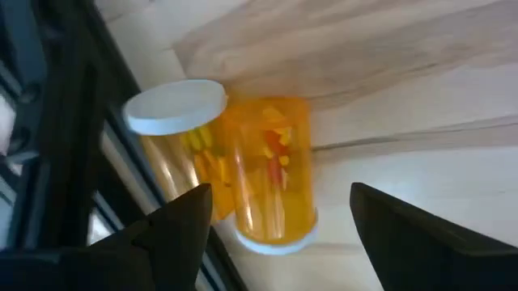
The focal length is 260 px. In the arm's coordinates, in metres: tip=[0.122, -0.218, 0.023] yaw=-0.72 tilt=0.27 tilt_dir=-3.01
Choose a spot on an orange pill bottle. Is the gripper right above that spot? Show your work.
Orange pill bottle: pixel (271, 169)
Where the gripper would land: (290, 159)
Offset right in the image ≈ -0.008 m
Offset up in the image ≈ -0.004 m
Image right, in the arm's axes = (cos(yaw), sin(yaw)) = (cos(-0.72), sin(-0.72)) = (0.752, -0.659)
Image up, in the arm's axes = (-sin(yaw), cos(yaw)) = (0.659, 0.752)
Move = offset right · image right + offset up · image up = -0.008 · (0.752, -0.659) + (-0.004) · (0.659, 0.752) = (-0.009, 0.002) m
Goal = tip + move = (0.122, -0.218) + (-0.009, 0.002) = (0.113, -0.216) m
Distance to move = √((-0.009)² + 0.002²) = 0.009 m
Lined up (within 0.02 m)? 0.009 < 0.02, so yes
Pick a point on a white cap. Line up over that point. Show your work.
White cap: pixel (175, 107)
Where the gripper would land: (290, 159)
Offset right in the image ≈ -0.055 m
Offset up in the image ≈ 0.026 m
Image right, in the arm's axes = (cos(yaw), sin(yaw)) = (cos(-0.72), sin(-0.72)) = (0.752, -0.659)
Image up, in the arm's axes = (-sin(yaw), cos(yaw)) = (0.659, 0.752)
Move = offset right · image right + offset up · image up = -0.055 · (0.752, -0.659) + 0.026 · (0.659, 0.752) = (-0.024, 0.056) m
Goal = tip + move = (0.122, -0.218) + (-0.024, 0.056) = (0.098, -0.162) m
Distance to move = √((-0.024)² + 0.056²) = 0.061 m
Already lined up (within 0.02 m)? 0.061 ≥ 0.02, so no
